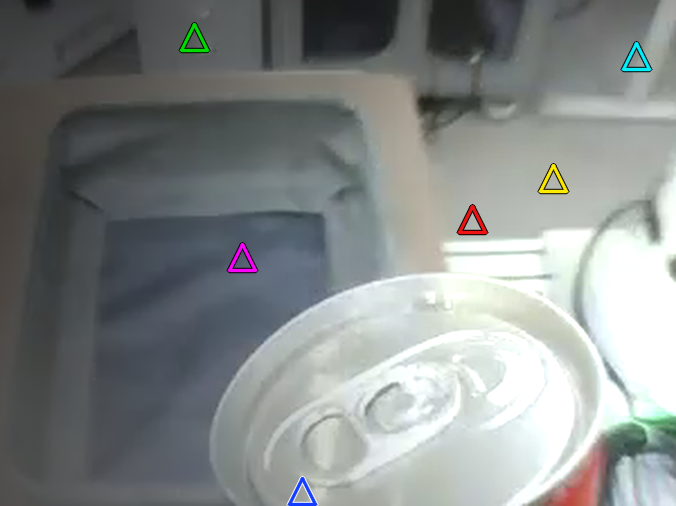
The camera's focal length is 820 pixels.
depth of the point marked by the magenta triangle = 2 ft.
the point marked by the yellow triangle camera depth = 6 ft.
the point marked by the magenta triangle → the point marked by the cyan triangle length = 6 ft.
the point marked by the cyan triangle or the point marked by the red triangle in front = The point marked by the red triangle.
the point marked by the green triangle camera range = 6 ft.
